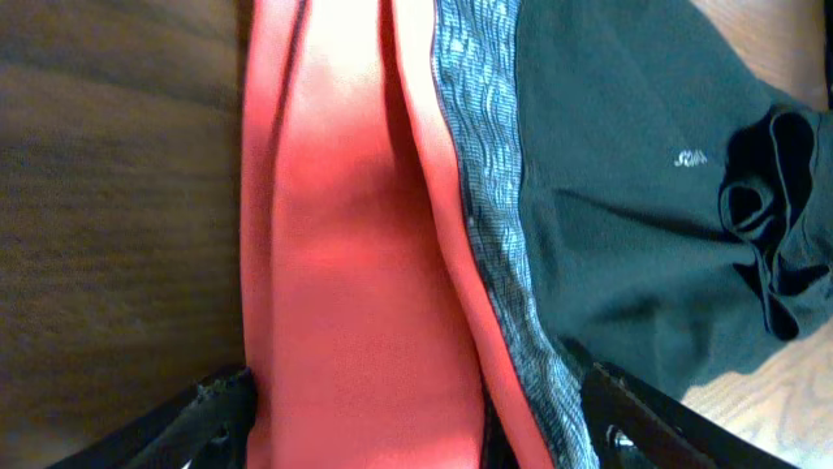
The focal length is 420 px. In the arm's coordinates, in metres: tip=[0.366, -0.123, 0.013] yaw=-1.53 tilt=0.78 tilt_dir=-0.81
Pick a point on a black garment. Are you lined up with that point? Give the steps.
Black garment: at (641, 93)
Going straight down, the gripper lands at: (380, 369)
Error right in the image ~ 0.124 m
Error up in the image ~ 0.098 m
Image right, in the arm's axes = (cos(yaw), sin(yaw)) = (cos(-1.53), sin(-1.53)) = (0.041, -0.999)
Image up, in the arm's axes = (-sin(yaw), cos(yaw)) = (0.999, 0.041)
Move = error right * image right + error up * image up = 0.124 * (0.041, -0.999) + 0.098 * (0.999, 0.041) = (0.103, -0.120) m
Goal = tip + move = (0.366, -0.123) + (0.103, -0.120) = (0.469, -0.243) m
Length of the move = sqrt(0.103**2 + (-0.120)**2) = 0.158 m
Lined up (within 0.02 m)? 0.158 >= 0.02, so no
